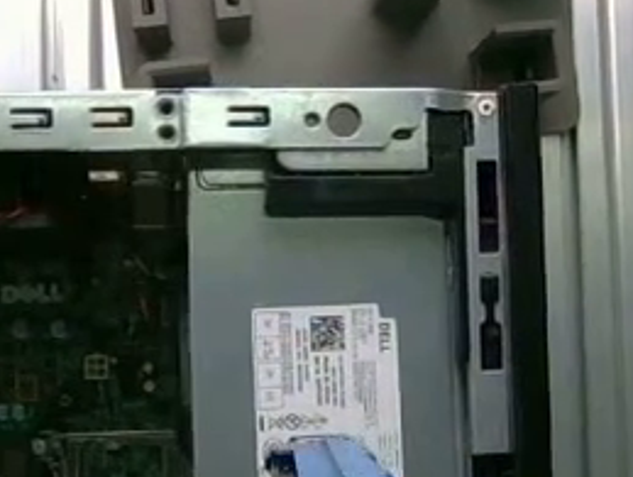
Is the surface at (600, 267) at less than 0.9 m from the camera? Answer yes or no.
Yes
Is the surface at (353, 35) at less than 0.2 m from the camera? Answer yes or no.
No
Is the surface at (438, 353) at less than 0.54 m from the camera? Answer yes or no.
Yes
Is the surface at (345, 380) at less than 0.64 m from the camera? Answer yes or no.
Yes
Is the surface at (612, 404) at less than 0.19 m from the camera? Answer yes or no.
No
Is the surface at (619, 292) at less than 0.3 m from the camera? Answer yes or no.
No
